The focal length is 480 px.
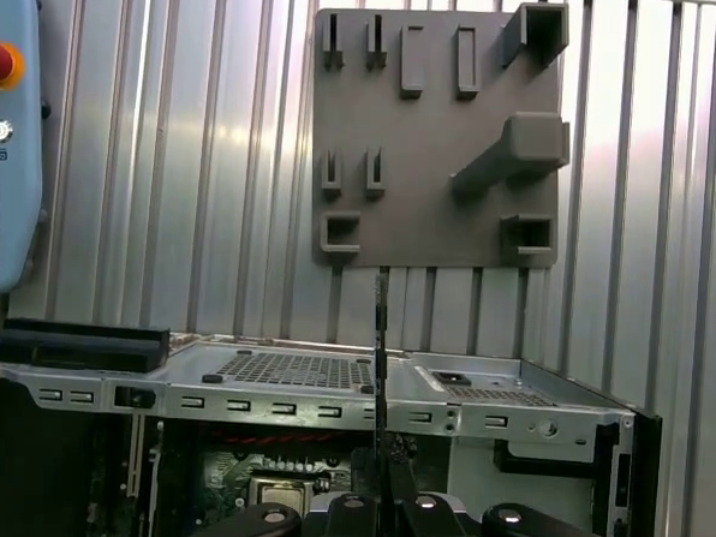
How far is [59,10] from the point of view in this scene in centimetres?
39.4

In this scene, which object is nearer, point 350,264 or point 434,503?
point 434,503

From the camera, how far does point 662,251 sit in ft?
1.348

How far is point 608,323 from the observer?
408 millimetres

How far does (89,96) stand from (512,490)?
1.406ft

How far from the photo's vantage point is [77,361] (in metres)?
0.244

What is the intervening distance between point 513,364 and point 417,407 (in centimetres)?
19.2

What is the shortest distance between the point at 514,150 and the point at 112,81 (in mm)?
335

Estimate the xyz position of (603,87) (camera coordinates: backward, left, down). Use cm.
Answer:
(-41.3, -21.3, -15.7)

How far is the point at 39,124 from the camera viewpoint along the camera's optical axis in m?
0.359

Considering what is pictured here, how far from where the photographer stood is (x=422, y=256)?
398mm

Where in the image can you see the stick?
(382, 336)

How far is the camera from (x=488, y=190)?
0.399 metres

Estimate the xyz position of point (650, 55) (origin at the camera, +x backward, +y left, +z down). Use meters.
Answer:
(-0.416, -0.255, -0.185)

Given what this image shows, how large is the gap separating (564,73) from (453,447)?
334 millimetres

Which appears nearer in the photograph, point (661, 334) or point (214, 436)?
point (214, 436)

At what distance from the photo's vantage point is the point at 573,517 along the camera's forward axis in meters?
0.249
